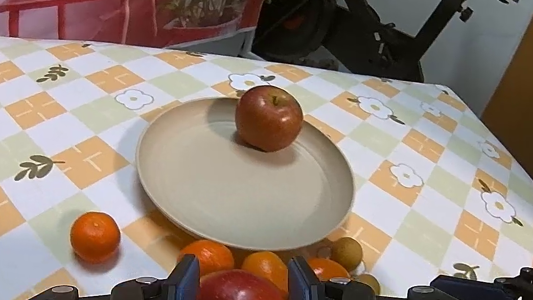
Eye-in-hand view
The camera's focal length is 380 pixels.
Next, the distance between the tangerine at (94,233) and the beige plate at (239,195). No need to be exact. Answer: 5 inches.
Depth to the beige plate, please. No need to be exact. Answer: 13 inches.
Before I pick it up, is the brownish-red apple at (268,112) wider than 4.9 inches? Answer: No.
